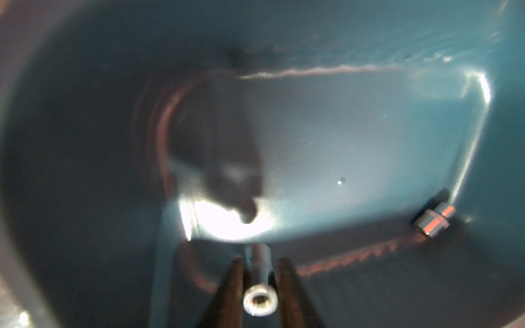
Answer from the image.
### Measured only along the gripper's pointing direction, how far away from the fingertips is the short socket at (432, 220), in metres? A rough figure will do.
Around 0.05 m forward.

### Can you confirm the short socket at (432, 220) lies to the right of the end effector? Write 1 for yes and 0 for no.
1

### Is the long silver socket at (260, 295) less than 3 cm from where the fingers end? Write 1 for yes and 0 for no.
1

